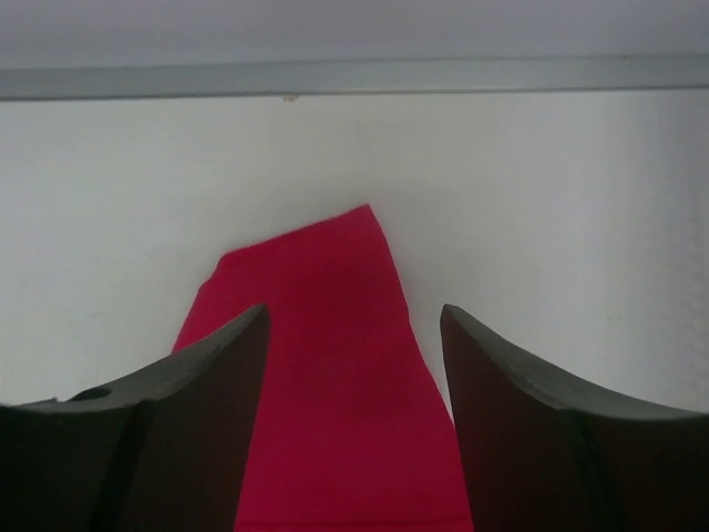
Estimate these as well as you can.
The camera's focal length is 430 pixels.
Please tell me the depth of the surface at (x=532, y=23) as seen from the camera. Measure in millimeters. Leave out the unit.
246
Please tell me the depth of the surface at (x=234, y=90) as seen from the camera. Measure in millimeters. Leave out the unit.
279
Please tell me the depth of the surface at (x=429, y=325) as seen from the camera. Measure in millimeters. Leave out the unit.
242
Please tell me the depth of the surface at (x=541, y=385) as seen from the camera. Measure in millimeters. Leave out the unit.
82
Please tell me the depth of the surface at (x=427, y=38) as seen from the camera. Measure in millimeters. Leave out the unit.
260
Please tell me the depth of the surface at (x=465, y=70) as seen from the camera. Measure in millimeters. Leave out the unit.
270
